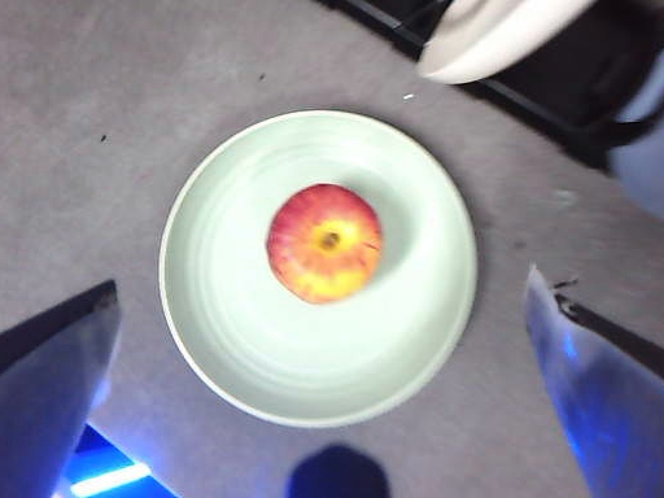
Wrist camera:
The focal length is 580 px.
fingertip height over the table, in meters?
0.258
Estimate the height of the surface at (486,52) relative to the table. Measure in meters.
0.136
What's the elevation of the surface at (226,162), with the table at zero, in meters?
0.020
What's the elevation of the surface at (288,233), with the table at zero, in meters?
0.069
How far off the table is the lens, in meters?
0.394
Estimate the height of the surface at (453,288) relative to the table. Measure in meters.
0.016
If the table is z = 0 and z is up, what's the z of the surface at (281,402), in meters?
0.017
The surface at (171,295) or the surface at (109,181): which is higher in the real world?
surface at (171,295)
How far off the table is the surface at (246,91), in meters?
0.000
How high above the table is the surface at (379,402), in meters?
0.023
